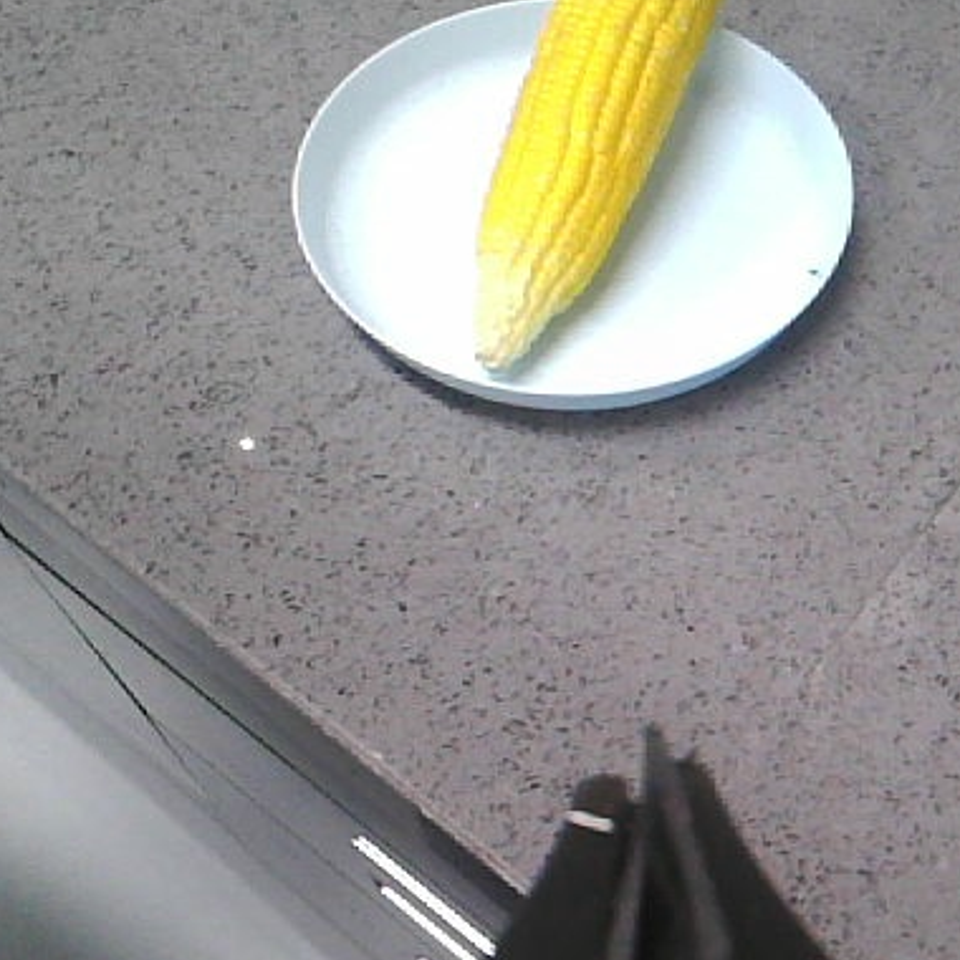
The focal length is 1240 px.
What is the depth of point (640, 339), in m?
0.396
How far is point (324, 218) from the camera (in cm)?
41.1
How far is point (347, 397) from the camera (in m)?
0.387
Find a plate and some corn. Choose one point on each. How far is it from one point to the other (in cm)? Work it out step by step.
Plate: at (738, 226), depth ≈ 42.4 cm
Corn: at (630, 13), depth ≈ 39.8 cm
Gap across the image ≈ 7.1 cm
Depth gap = 42.4 − 39.8 = 2.6 cm
Distance = √(gap across the image² + depth gap²) = √(7.1² + 2.6²) = 7.6 cm
